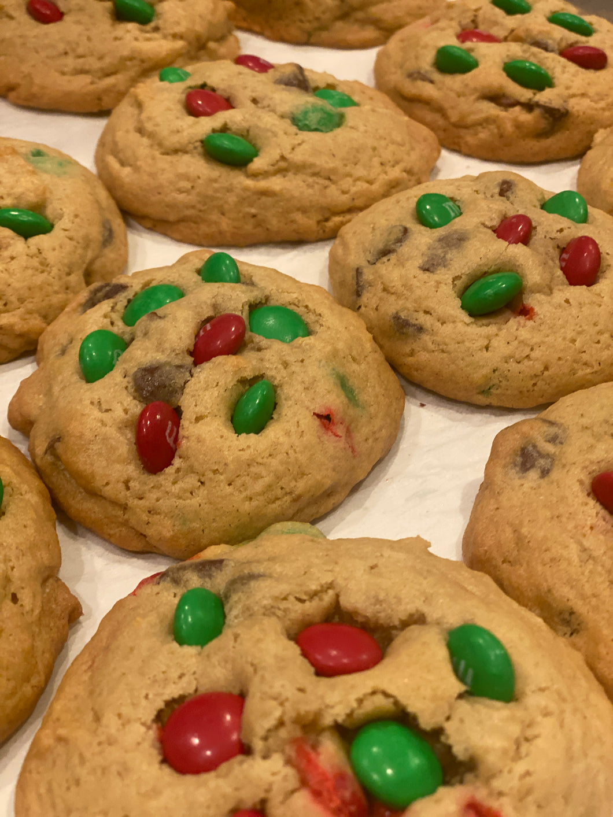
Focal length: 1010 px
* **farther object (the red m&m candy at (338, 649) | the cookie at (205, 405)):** cookie
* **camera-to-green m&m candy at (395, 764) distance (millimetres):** 139
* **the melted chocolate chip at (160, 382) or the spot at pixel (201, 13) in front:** melted chocolate chip at (160, 382)
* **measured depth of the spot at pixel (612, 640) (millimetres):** 163
